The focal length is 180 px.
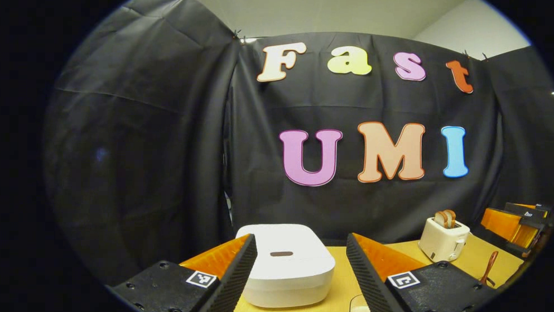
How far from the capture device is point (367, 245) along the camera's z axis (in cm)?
10.1

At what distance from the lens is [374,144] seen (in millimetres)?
735

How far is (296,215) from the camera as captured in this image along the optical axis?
86.5cm

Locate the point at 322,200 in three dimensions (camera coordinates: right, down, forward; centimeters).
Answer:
(21.6, 24.5, 82.2)

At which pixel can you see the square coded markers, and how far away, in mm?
[404, 279], 49 mm

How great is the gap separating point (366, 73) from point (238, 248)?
985 millimetres

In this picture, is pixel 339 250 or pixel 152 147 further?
pixel 339 250

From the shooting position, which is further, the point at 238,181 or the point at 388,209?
the point at 238,181

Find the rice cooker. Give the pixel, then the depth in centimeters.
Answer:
[288, 262], 32.3 centimeters

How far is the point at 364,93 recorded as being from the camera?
0.76m

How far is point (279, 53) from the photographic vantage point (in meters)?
0.93

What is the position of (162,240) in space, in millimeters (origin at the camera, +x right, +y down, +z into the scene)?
(-434, 341, 483)

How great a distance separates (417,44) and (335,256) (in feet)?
4.74

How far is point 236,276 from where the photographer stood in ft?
0.28

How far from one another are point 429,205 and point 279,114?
3.145 feet

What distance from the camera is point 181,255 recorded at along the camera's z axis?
55.7cm

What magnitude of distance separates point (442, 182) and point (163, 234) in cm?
126.6

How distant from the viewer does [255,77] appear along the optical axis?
3.146ft

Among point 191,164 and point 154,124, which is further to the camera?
point 191,164
